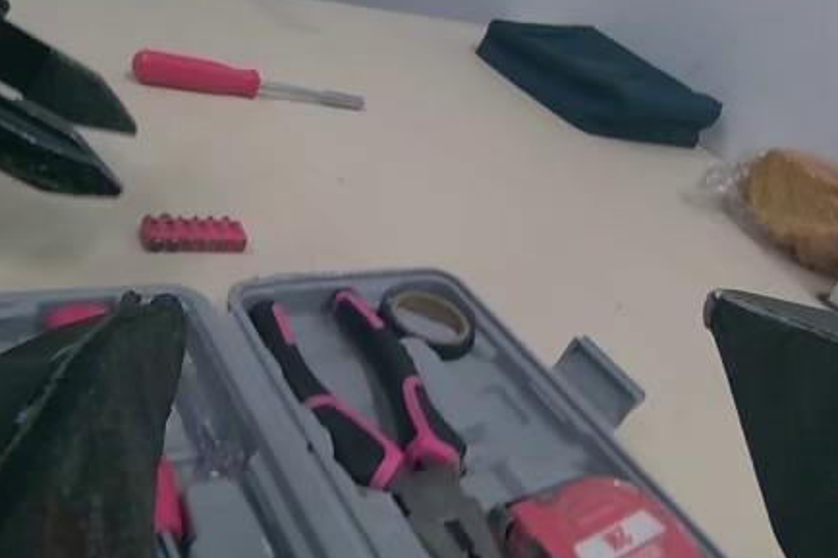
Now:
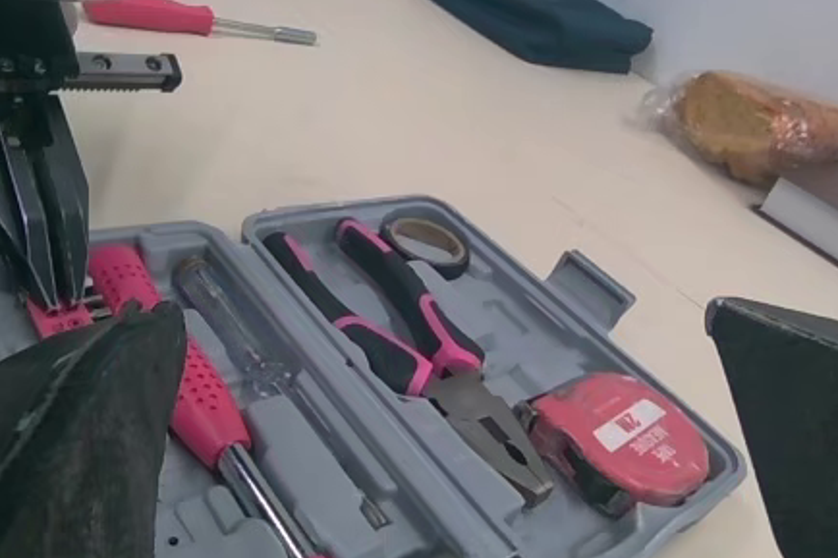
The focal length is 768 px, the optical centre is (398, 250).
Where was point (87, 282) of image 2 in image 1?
hidden
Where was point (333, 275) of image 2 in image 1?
[321, 348]
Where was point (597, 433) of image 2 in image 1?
[578, 548]
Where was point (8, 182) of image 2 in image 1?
moved
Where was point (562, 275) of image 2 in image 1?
[570, 363]
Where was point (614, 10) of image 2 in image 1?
[683, 83]
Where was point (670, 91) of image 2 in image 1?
[734, 169]
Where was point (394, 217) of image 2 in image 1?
[399, 290]
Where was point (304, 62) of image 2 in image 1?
[346, 128]
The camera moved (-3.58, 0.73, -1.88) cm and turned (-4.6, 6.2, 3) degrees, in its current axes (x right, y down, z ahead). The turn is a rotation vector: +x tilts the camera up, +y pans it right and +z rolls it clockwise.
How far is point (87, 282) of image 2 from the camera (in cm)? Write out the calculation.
In image 1: hidden, so can't triangulate
Depth ~ 26.2 cm
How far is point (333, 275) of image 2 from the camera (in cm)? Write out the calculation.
In image 1: (321, 348)
Lens distortion: small
Without the rotation = (321, 348) rotated by (4.6, -6.2, -3) degrees = (240, 293)
Shift in x = 240 - 333 = -93 px
Pixels from centre = 240 - 398 = -158 px
Depth = (focal length * move right - pixels from centre * move ahead) / shift = (768 * (-3.58) - (-158) * (-1.88)) / (-93) = (-2749.44 - 297.04) / (-93) = -3046.48 / (-93) = 32.8 cm
